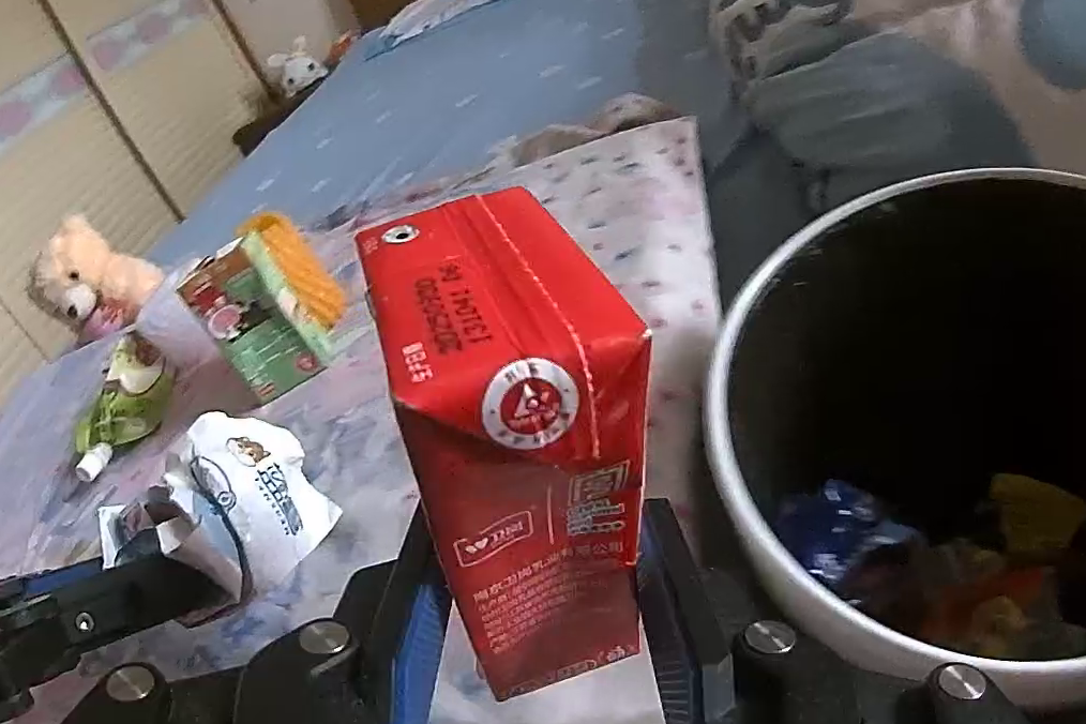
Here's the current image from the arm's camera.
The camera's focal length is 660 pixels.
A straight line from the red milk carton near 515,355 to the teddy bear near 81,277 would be 78.2 cm long.
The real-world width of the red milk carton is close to 2.9 cm.
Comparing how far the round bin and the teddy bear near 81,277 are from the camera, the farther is the teddy bear.
